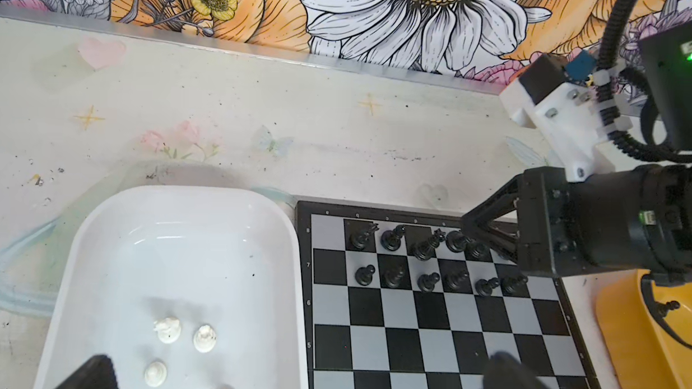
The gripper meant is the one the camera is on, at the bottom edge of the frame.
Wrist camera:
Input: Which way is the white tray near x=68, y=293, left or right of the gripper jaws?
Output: Left
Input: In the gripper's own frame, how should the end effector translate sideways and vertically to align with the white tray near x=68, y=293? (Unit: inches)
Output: Left: 6.0in, down: 3.9in
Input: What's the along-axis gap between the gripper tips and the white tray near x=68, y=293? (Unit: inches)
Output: About 5.1in
